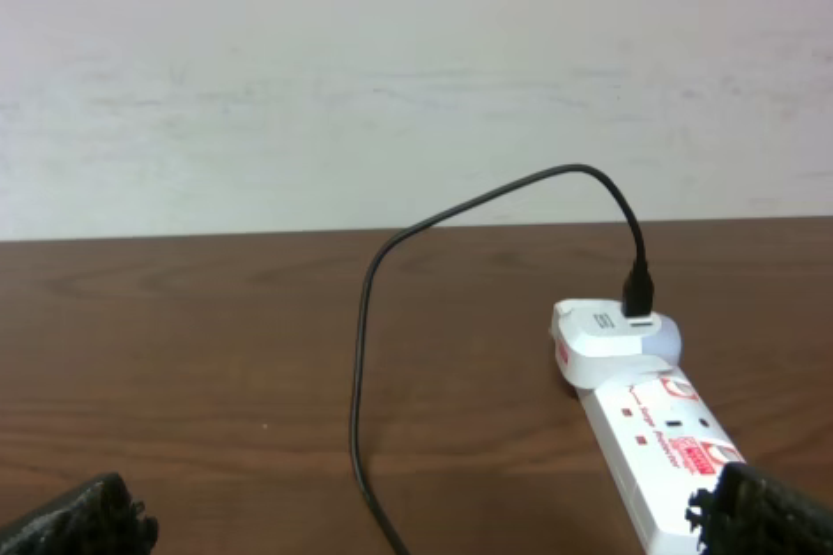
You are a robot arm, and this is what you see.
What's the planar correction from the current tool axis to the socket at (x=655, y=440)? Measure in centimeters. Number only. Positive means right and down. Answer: (12.8, 11.5)
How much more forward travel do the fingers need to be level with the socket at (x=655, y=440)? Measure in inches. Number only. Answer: 7.0
